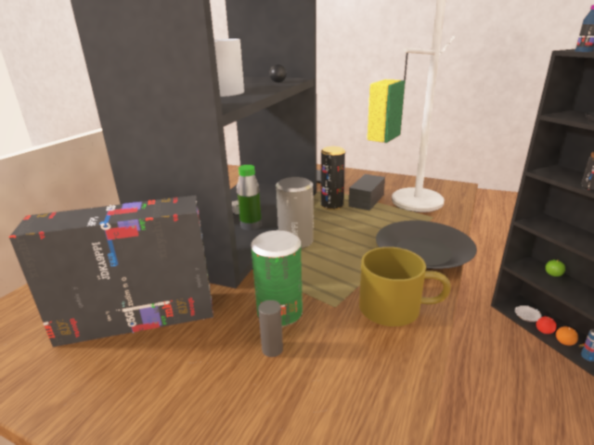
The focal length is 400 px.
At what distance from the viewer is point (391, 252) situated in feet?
1.961

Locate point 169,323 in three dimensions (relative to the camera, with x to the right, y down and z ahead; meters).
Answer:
(-0.180, 0.142, 0.564)

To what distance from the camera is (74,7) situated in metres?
0.522

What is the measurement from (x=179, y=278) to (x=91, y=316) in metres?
0.124

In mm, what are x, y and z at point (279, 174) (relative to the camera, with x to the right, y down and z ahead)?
(-42, -118, 987)

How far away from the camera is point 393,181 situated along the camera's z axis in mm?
1049

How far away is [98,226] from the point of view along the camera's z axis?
0.479 m

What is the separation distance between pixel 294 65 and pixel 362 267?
0.511 meters

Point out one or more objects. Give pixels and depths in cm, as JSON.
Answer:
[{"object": "cylinder", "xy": [271, 328], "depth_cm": 48.7}, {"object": "sponge", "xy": [385, 109], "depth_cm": 67.1}, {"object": "can", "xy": [278, 273], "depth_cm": 51.3}, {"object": "mug", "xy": [393, 294], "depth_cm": 53.0}]

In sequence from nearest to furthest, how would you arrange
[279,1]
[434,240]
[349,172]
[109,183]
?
[434,240], [279,1], [109,183], [349,172]

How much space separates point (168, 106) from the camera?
536mm

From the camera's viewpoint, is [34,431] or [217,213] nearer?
[34,431]

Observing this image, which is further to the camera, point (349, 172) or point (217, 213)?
point (349, 172)

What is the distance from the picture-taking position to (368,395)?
1.488ft

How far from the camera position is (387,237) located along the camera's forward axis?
74.9 centimetres

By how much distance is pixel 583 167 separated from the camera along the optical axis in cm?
164.7

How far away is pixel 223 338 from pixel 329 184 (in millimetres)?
439

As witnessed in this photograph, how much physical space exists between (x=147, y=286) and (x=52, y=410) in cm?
16.8
